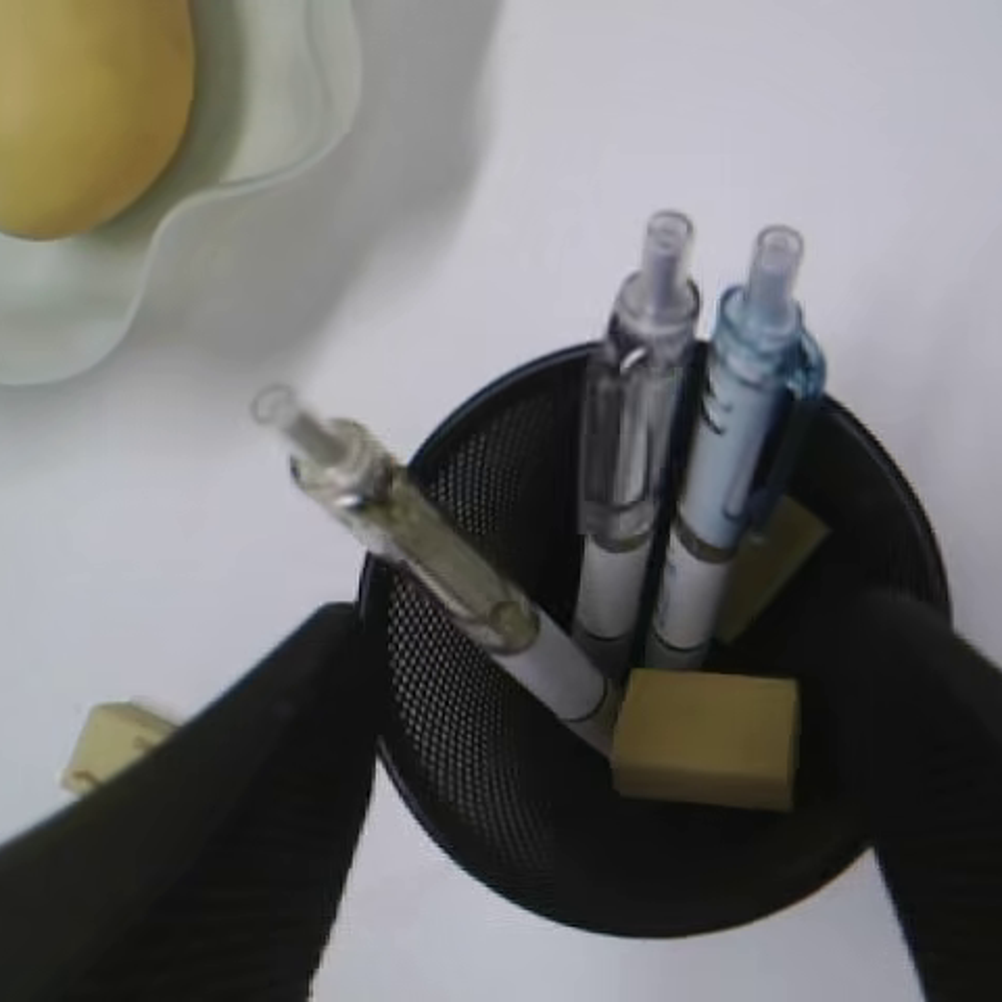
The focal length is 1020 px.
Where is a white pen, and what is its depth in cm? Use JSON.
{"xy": [767, 360], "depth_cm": 13.1}
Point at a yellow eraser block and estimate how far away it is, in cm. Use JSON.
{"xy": [122, 731], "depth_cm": 24.5}
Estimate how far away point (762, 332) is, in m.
0.13
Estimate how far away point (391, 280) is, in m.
0.26
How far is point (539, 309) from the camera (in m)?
0.25
